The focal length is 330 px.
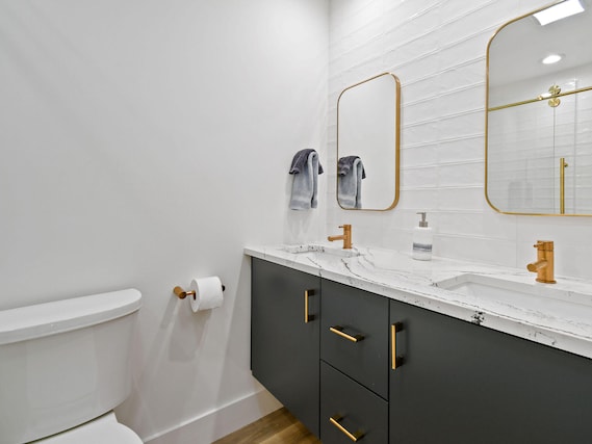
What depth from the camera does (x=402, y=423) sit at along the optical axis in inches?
36.8

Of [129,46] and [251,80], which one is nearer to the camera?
[129,46]

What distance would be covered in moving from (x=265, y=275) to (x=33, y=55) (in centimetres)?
120

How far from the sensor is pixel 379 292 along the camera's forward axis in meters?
0.98

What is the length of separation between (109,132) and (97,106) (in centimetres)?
10

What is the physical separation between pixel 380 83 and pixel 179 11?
0.97 meters

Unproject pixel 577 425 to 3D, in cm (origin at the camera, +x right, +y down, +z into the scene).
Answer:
(52, 38, 60)

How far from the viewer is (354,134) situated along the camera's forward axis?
1814 mm

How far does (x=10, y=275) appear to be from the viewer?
1157 mm

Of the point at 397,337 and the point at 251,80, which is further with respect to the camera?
the point at 251,80

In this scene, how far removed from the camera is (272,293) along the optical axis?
1.54 meters

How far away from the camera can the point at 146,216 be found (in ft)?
4.65

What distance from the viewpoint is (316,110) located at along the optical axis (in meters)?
1.94

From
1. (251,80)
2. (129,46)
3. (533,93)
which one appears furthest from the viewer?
(251,80)

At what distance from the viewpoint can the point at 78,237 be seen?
127cm

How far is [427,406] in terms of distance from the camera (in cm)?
86

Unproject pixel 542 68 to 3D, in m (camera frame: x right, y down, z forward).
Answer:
(0.83, -0.52, 1.09)

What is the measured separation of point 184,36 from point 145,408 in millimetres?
1620

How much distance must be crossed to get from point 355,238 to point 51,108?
1.44 metres

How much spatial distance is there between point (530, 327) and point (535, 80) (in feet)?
2.94

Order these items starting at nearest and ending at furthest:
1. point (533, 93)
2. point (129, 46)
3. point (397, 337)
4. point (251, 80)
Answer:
point (397, 337) → point (533, 93) → point (129, 46) → point (251, 80)

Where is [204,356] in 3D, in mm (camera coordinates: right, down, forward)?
(-433, 638, 1595)

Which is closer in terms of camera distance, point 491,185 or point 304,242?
point 491,185
